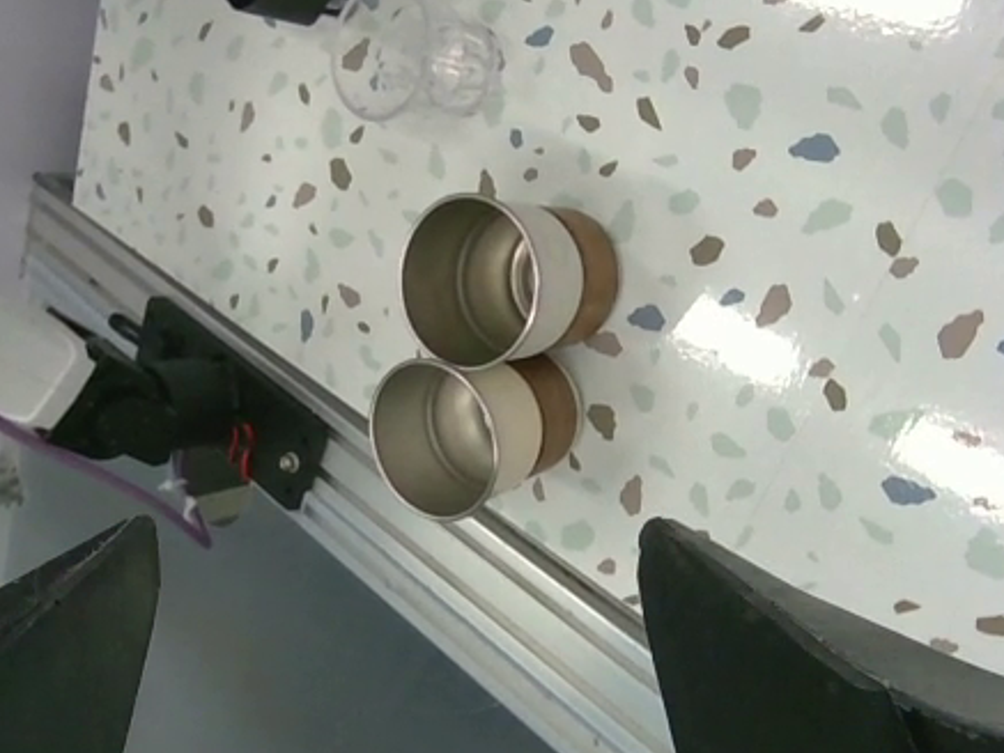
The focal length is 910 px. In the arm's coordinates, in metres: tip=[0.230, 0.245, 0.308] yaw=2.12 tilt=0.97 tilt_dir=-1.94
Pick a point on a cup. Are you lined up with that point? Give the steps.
Cup: at (506, 281)
Spot straight below the gripper: (878, 385)
Offset right in the image ≈ -0.173 m
Offset up in the image ≈ 0.041 m
Image right, in the arm's axes = (cos(yaw), sin(yaw)) = (cos(2.12), sin(2.12)) = (-0.522, 0.853)
Image up, in the arm's axes = (-sin(yaw), cos(yaw)) = (-0.853, -0.522)
Move = offset right × image right + offset up × image up = -0.173 × (-0.522, 0.853) + 0.041 × (-0.853, -0.522) = (0.055, -0.169) m
Goal = tip + move = (0.230, 0.245) + (0.055, -0.169) = (0.285, 0.076) m
Length of the move = √(0.055² + (-0.169)²) = 0.178 m
Lined up (within 0.02 m)? 0.178 ≥ 0.02, so no
